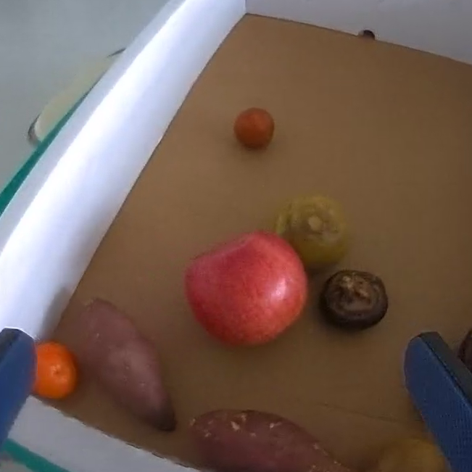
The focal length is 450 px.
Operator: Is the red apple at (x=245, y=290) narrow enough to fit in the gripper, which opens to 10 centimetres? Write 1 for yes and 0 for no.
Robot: 1
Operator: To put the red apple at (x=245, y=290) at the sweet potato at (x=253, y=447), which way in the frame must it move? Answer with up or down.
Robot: Down
